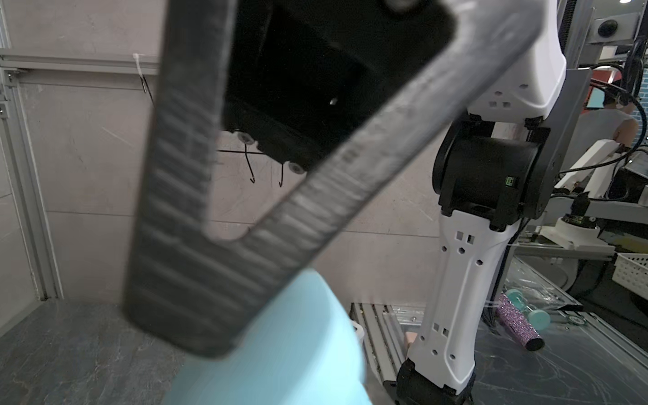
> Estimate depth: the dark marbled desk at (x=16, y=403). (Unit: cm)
40 cm.
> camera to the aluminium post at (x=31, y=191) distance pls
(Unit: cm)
58 cm.
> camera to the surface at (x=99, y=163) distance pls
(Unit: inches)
23 in.
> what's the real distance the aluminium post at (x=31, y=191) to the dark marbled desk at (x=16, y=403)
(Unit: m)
0.39 m.
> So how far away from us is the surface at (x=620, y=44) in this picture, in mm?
568 mm.
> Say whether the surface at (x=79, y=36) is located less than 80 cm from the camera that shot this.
Yes.
